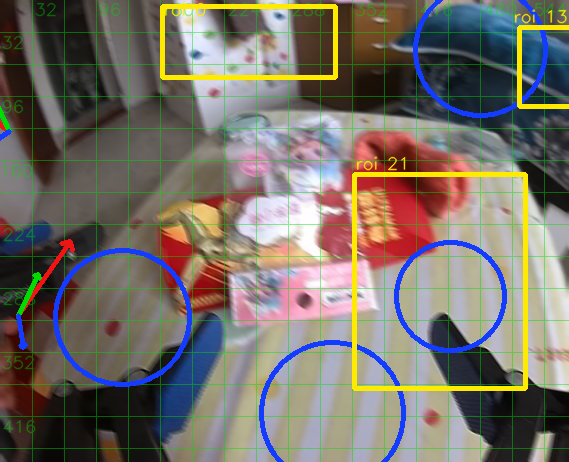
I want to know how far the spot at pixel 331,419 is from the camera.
I'd estimate 13.6 cm.
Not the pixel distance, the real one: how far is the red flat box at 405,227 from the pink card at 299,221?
It comes to 8.2 cm.
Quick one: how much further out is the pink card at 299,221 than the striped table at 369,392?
About 4.8 cm.
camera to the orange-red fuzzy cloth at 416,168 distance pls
Maybe 20.4 cm.
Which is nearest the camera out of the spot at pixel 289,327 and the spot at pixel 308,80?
The spot at pixel 289,327 is nearer.
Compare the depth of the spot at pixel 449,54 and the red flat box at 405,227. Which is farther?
Farther: the spot at pixel 449,54
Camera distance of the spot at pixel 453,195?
19.3 cm from the camera.
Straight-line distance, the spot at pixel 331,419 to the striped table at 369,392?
My estimate is 2.7 cm.
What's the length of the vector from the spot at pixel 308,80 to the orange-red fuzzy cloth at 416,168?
They're about 151.7 cm apart.
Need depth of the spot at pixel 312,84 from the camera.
I'd say 148.4 cm.
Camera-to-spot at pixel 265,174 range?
It's 20.1 cm away.
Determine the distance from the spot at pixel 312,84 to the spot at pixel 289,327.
Close to 157.5 cm.
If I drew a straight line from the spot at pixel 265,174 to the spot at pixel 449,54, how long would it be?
~44.8 cm
